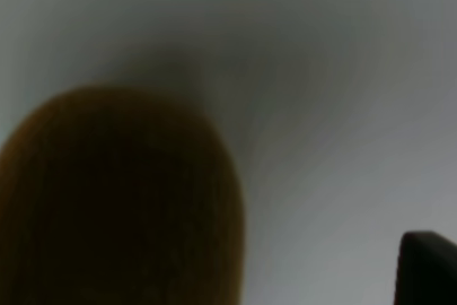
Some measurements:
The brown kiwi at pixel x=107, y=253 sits 1.1 cm from the gripper's fingertips.
